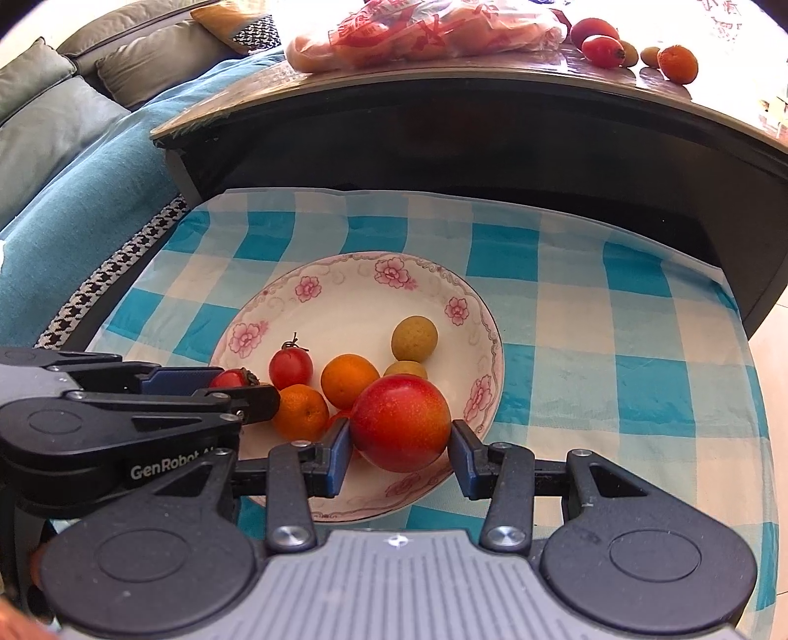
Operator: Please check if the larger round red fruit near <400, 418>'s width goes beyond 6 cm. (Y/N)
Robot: N.
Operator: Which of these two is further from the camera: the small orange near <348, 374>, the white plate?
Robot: The white plate.
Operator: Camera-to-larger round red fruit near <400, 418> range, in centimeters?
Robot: 12.2 cm.
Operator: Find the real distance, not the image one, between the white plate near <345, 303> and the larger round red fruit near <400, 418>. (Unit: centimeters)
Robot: 15.0 cm.
